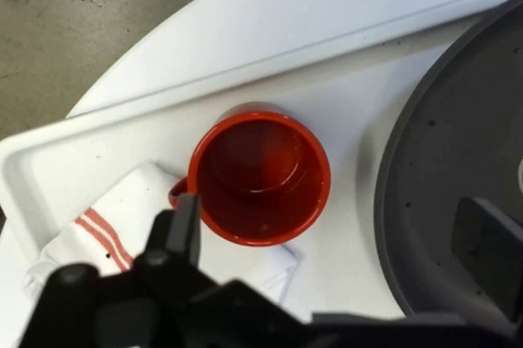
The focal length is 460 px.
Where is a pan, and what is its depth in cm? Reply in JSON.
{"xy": [465, 89], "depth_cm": 34.9}
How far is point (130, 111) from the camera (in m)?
0.35
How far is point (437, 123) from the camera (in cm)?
35.4
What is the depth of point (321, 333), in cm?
8.7
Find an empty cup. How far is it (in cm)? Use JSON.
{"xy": [260, 185], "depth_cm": 38.0}
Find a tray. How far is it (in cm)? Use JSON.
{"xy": [55, 159], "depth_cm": 39.1}
